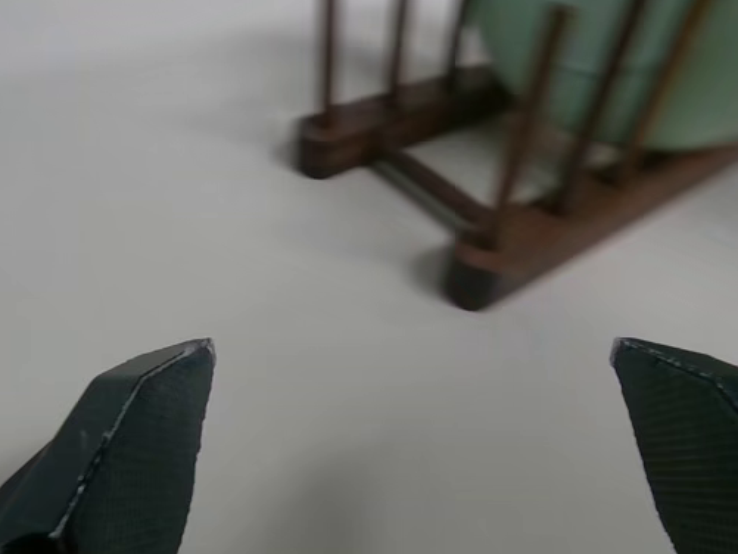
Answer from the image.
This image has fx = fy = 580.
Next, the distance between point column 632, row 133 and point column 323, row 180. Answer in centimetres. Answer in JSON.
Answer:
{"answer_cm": 12.1}
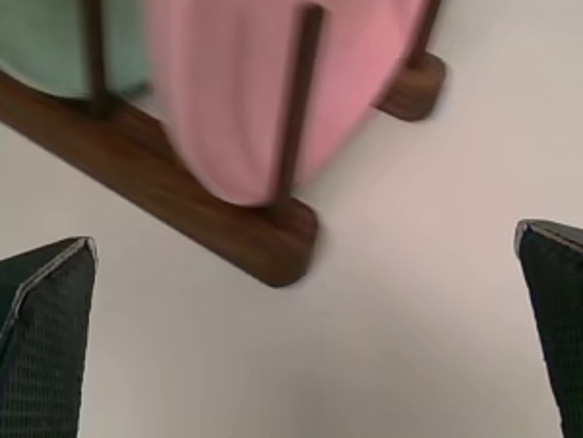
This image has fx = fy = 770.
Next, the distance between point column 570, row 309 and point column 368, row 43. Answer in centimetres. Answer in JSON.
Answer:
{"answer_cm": 20.0}
